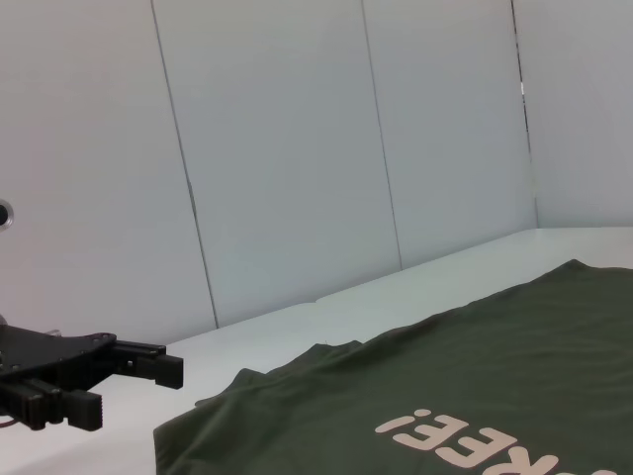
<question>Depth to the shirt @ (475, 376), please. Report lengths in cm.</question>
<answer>I'd estimate 54.7 cm.</answer>
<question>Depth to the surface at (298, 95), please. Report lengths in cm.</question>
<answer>I'd estimate 101.3 cm.</answer>
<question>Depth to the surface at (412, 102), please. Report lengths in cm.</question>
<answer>I'd estimate 114.4 cm.</answer>
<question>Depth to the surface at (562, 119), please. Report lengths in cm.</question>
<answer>I'd estimate 121.9 cm.</answer>
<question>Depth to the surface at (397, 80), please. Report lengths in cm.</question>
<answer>I'd estimate 112.3 cm.</answer>
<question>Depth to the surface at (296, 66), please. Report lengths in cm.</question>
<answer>I'd estimate 101.1 cm.</answer>
